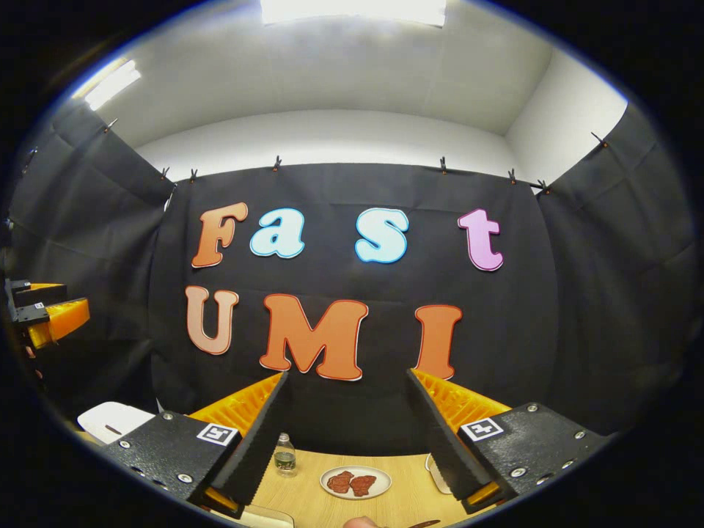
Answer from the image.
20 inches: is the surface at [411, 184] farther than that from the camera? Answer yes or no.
yes
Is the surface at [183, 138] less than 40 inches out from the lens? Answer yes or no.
no
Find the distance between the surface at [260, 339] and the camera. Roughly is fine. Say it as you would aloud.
thirty inches
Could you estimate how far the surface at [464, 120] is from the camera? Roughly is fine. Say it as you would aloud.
seventy inches
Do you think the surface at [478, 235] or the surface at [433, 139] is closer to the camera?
the surface at [478, 235]
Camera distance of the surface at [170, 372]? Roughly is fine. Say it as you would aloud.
thirty-one inches
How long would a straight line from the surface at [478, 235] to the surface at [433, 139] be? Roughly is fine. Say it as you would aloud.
fifty-eight inches
